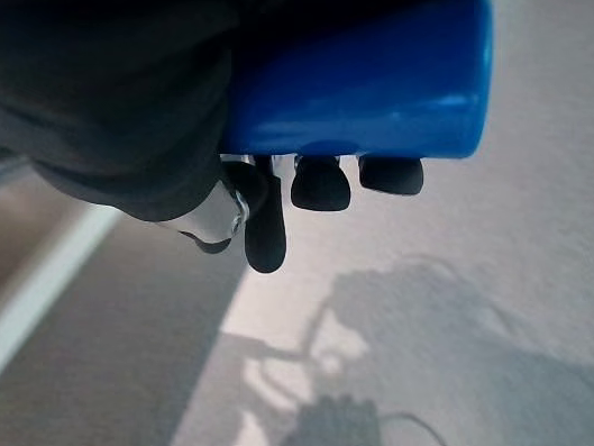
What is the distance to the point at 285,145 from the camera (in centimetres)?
10.1

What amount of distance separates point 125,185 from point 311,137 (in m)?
0.049

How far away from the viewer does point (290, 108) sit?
93 mm

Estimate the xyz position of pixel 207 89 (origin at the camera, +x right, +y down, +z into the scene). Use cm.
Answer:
(-1.8, -2.6, 6.9)

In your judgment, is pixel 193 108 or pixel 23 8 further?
pixel 193 108

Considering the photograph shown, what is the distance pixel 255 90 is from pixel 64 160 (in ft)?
0.168

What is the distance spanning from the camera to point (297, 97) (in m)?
0.091

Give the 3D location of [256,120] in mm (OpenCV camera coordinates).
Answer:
(-11, -28, 98)

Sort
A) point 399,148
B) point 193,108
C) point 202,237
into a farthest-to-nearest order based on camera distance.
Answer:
point 202,237
point 399,148
point 193,108

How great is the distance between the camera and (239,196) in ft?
0.408

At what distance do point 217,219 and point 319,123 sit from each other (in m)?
0.044

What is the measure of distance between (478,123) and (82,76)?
3.05 inches

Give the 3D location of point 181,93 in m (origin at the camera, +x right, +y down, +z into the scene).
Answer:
(-0.021, -0.024, 0.064)

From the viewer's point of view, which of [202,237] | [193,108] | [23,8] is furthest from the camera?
[202,237]

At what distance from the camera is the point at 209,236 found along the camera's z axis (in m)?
0.117

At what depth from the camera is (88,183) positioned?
7.0 cm

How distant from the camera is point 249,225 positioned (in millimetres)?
146

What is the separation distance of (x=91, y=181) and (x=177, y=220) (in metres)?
0.030

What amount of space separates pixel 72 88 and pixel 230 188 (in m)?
0.063

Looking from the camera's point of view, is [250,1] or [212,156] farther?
[212,156]

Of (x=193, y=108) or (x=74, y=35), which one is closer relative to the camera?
(x=74, y=35)

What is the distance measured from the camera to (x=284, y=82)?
92mm

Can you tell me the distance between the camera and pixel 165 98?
2.45 inches
